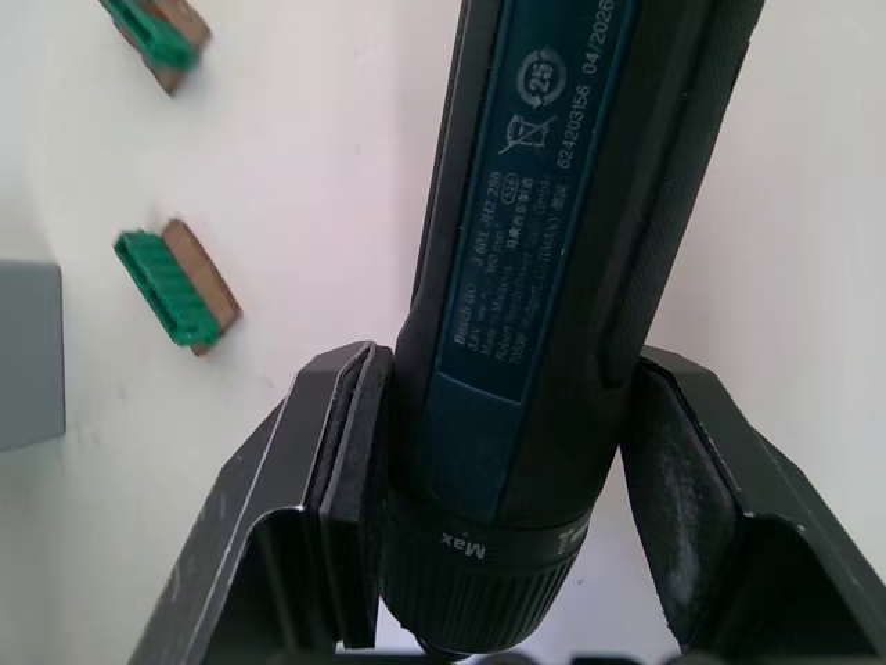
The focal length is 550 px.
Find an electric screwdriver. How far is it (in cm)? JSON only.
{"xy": [586, 104], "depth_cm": 6.0}
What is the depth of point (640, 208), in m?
0.064
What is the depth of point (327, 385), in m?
0.074
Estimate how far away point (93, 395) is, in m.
0.259
